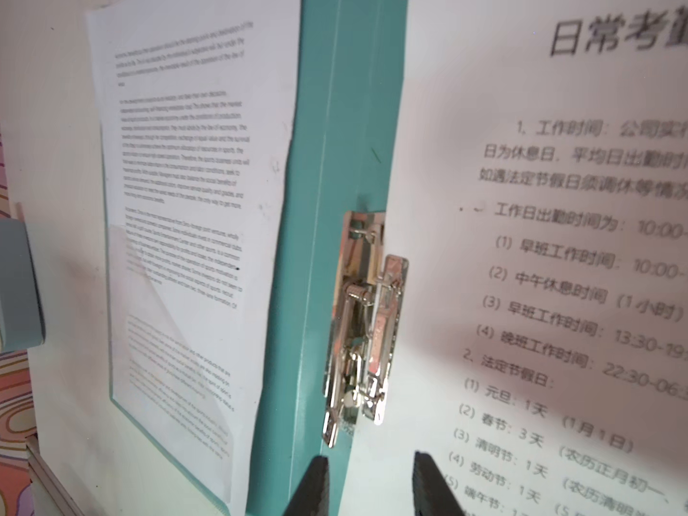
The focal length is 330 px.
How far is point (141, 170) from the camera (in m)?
0.236
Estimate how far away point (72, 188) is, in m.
0.311
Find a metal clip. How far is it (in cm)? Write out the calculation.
Position in the image: (369, 285)
Edges: (352, 424), (379, 212)
Size in pixels = √((379 − 352)² + (424 − 212)²) = 214 px
True size ≈ 9.3 cm
Distance = focal length × true size / size in pixels = 330 × 9.3 / 214 = 14.3 cm
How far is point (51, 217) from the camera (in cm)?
35.3
